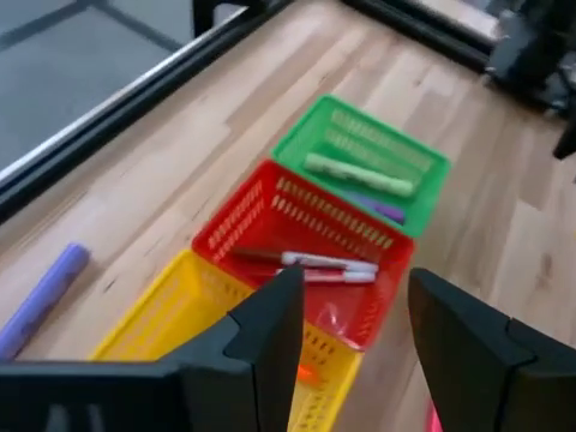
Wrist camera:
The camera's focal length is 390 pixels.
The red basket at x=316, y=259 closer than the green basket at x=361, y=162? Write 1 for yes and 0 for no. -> 1
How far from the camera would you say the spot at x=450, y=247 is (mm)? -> 391
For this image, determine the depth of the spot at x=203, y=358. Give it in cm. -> 6.0
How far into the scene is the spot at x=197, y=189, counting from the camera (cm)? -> 39.2
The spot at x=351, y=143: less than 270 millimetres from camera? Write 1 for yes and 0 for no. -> 0
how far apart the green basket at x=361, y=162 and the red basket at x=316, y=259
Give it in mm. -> 138
